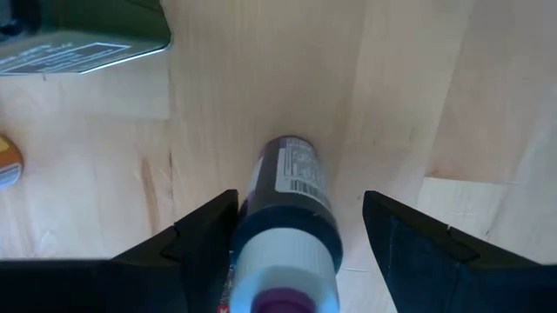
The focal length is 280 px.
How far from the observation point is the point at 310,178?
0.10 meters

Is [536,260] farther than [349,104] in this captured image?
Yes

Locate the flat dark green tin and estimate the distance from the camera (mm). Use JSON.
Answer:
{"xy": [78, 35], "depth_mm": 81}

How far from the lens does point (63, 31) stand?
0.244 ft

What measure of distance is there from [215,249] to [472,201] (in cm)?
14.9

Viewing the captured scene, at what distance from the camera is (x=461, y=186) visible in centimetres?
15.6

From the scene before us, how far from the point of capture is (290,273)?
0.07 metres

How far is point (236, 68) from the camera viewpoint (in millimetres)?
142

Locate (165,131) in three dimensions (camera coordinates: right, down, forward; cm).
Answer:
(-6.1, -1.3, 15.5)

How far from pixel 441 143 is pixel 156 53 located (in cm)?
15.4

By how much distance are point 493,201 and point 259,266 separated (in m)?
0.15

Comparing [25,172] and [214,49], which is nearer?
[214,49]

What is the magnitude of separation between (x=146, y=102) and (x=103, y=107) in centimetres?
2.5

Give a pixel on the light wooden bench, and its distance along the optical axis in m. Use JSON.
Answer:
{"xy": [409, 96], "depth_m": 0.142}

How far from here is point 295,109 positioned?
147 millimetres

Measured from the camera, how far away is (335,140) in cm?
15.1

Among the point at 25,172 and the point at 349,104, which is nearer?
the point at 349,104

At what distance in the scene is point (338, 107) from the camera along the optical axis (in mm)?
146

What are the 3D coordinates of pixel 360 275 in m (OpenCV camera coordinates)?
(0.052, 0.076, 0.179)
